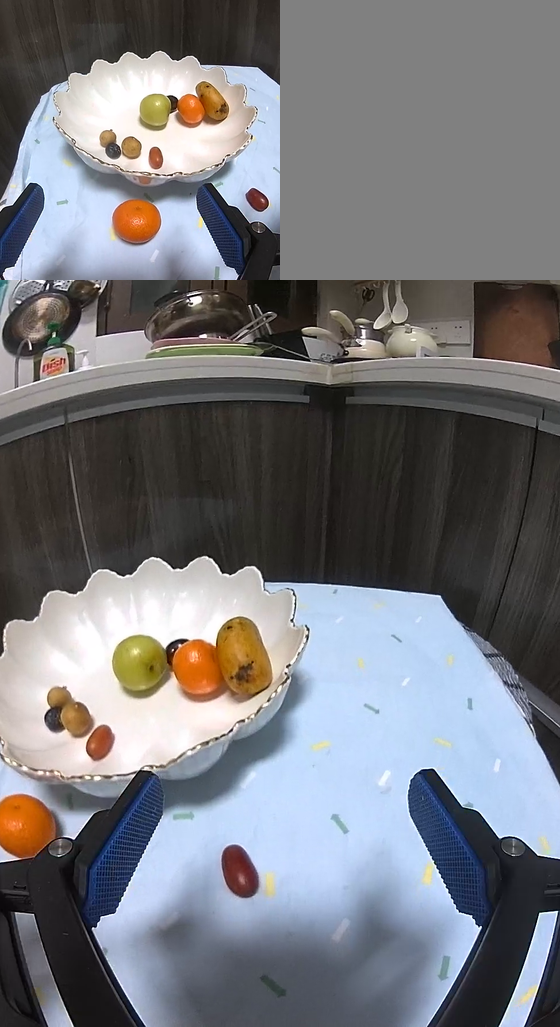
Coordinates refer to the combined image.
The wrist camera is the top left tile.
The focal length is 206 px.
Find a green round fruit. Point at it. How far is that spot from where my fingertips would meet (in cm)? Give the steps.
Where the fingertips would meet: pixel (119, 182), depth ~ 13.1 cm
Green round fruit: pixel (155, 110), depth ~ 28.5 cm
Forward = object depth - fingertip depth = 28.5 - 13.1 = 15.4 cm
Right of the fingertips ~ 4.9 cm
Down from the fingertips ~ -6.1 cm
Straight-line distance = sqrt(forward**2 + right**2 + down**2) = sqrt(15.4**2 + 4.9**2 + (-6.1)**2) = 17.3 cm
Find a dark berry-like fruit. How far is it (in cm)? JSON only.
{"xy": [173, 102], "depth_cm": 32.0}
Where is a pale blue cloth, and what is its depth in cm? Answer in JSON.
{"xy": [89, 269], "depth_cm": 16.7}
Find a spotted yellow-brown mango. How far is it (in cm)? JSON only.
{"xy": [211, 101], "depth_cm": 27.6}
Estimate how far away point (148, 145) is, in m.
0.281
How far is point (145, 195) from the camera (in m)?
0.232
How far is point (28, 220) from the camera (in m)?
0.085
